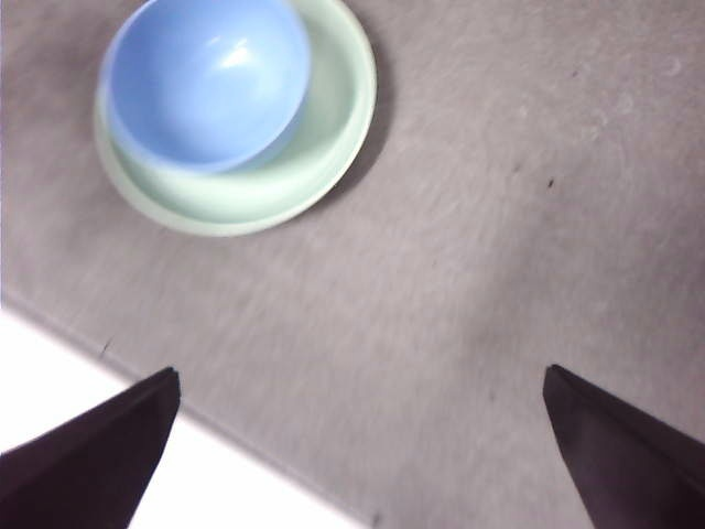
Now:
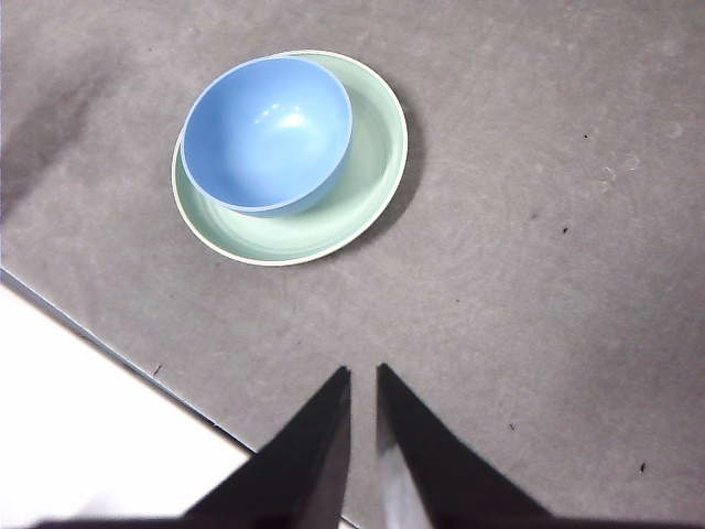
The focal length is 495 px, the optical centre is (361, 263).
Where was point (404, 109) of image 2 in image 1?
[371, 41]
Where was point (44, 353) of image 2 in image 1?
out of view
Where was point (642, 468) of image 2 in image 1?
hidden
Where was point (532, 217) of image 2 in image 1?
[515, 169]
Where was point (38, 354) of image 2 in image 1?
out of view
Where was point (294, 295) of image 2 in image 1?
[254, 262]
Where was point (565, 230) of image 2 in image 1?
[551, 183]
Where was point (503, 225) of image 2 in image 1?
[484, 178]
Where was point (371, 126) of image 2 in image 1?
[333, 62]
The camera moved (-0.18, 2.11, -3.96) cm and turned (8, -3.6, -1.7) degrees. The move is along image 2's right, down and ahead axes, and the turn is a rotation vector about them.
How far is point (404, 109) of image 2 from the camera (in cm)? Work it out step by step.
Same point in image 1: (371, 41)
Lens distortion: small
Without the rotation = (371, 41) rotated by (-8, 3.6, 1.7) degrees = (406, 120)
Parallax in y = 120 − 109 = 11 px
Pixels from centre = 120 − 263 = -143 px
Depth = (focal length × move down − pixels from centre × move ahead) / parallax = (495 × 2.11 − (-143) × (-3.96)) / 11 = (1044.45 − 566.28) / 11 = 478.17 / 11 = 43.5 cm
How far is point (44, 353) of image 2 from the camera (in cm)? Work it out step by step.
Same point in image 1: out of view, so can't triangulate
Depth by eye ≈ 41.5 cm
